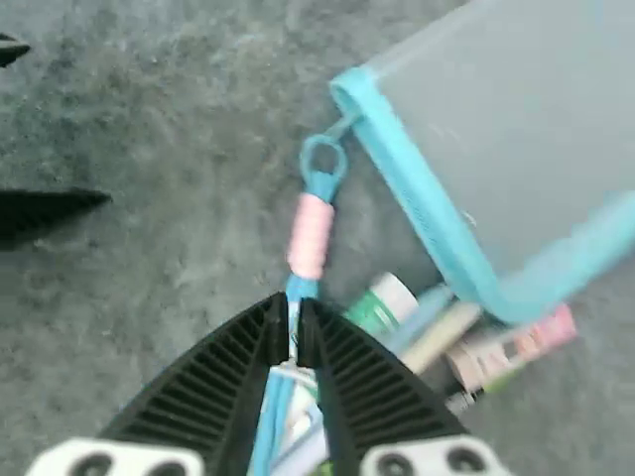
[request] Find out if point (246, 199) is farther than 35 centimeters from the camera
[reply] no
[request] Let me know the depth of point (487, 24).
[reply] Depth: 21.0 centimeters.
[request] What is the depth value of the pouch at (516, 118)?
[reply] Approximately 21.5 centimeters.
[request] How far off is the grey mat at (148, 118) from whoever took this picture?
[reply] I'd say 18.8 centimeters.
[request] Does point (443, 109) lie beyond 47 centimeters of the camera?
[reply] no
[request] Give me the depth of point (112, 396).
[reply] Point (112, 396) sits about 19.2 centimeters away.
